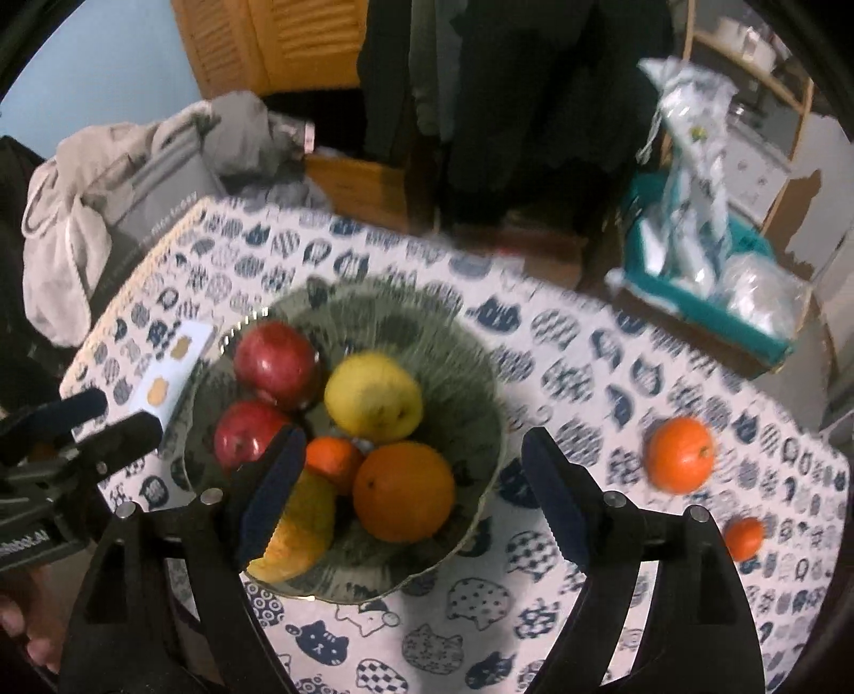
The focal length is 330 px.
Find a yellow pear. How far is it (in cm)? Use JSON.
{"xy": [373, 397], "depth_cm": 19.5}
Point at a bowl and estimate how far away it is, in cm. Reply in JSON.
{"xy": [480, 384], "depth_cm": 22.4}
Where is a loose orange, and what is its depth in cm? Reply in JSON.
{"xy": [681, 455], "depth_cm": 16.6}
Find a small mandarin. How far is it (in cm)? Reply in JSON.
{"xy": [332, 460], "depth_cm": 20.0}
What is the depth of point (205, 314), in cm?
33.1
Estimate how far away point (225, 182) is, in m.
0.605
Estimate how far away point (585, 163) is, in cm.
40.4
